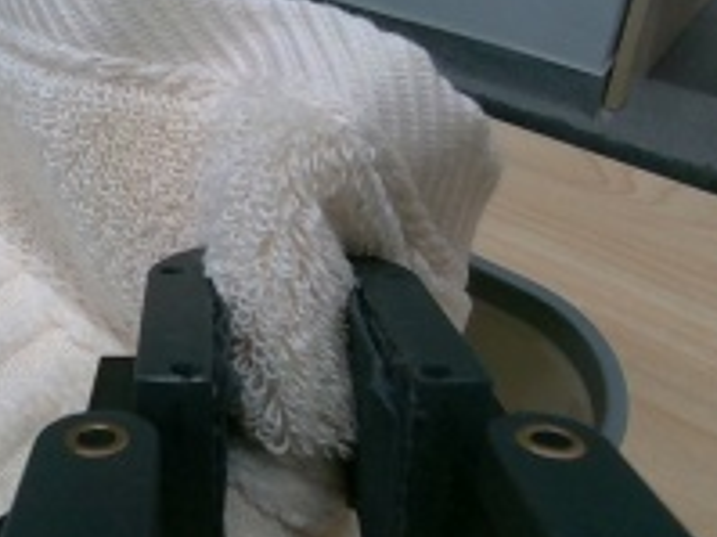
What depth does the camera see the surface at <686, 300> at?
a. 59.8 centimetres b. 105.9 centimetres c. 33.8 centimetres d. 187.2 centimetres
c. 33.8 centimetres
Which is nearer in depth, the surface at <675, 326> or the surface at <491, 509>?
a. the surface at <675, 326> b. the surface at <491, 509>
b. the surface at <491, 509>
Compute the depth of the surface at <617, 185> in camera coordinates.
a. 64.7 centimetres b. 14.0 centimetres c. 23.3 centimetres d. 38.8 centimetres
d. 38.8 centimetres
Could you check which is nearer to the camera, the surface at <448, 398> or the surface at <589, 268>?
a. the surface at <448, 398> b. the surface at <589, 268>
a. the surface at <448, 398>
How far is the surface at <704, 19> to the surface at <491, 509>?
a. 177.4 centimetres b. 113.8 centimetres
a. 177.4 centimetres
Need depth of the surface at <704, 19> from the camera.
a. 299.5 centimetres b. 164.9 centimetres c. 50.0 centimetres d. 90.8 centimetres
b. 164.9 centimetres
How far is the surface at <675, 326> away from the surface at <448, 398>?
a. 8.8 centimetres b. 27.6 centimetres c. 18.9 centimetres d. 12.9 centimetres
b. 27.6 centimetres
